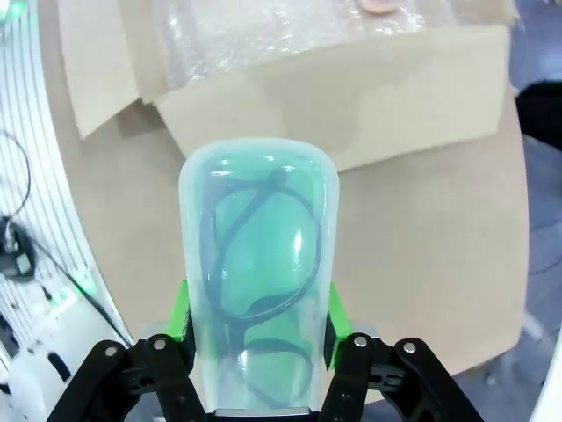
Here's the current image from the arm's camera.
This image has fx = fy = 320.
Is the surface at (361, 116) nearer to the camera than the surface at (437, 212), or the other way round? Answer: The surface at (361, 116).
Would you say the surface at (93, 388) sits under 5.2 cm away from the camera? (Y/N) Answer: N.
Would you say the surface at (519, 40) or the surface at (183, 151) is farther from the camera? Answer: The surface at (519, 40).
In terms of depth, which comes first from the camera: the surface at (217, 378) or the surface at (449, 119)? Answer: The surface at (217, 378).
